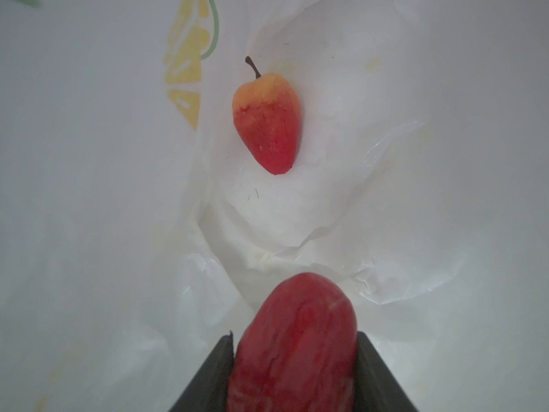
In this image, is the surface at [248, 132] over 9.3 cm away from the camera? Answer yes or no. yes
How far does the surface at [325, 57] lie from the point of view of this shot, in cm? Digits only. 19.7
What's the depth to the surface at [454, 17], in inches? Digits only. 6.1
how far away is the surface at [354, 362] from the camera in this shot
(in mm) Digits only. 81
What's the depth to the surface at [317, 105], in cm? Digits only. 20.0
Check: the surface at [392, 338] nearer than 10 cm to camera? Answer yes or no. no
